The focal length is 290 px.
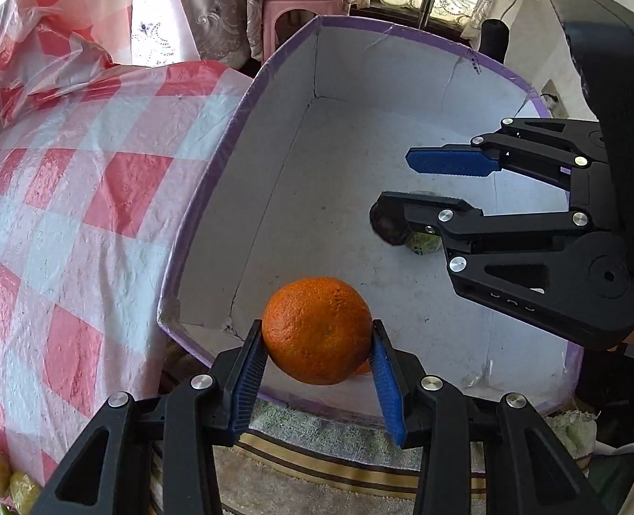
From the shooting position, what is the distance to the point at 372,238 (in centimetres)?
26.0

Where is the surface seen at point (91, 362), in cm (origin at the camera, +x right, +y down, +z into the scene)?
(-12.8, 5.9, 11.8)

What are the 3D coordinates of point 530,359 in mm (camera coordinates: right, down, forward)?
(163, 78, 166)

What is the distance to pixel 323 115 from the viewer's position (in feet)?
1.003

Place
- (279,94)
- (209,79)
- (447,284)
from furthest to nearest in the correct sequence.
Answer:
1. (447,284)
2. (279,94)
3. (209,79)

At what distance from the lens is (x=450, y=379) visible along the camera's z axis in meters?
0.221

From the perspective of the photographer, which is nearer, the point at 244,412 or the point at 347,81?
the point at 244,412

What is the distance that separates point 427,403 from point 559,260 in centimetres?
7.0

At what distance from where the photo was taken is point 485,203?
27.7cm

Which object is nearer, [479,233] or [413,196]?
[479,233]

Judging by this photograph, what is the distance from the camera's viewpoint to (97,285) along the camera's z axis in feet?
0.430

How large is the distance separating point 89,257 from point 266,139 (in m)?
0.159

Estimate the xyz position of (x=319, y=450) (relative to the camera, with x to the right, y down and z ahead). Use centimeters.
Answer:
(0.1, 9.6, 12.1)

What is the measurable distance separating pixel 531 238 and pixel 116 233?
21.0cm

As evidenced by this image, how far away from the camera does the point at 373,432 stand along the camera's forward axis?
0.131 m

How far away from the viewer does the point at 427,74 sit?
0.825 feet

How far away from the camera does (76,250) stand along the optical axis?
0.137 m

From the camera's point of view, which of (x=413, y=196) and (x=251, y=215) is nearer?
(x=413, y=196)

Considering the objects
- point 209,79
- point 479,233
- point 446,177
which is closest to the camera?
point 479,233

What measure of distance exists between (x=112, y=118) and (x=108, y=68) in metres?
0.076

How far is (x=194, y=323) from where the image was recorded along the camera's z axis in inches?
6.32

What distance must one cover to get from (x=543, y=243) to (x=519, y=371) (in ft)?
0.478

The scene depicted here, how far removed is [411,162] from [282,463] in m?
0.188
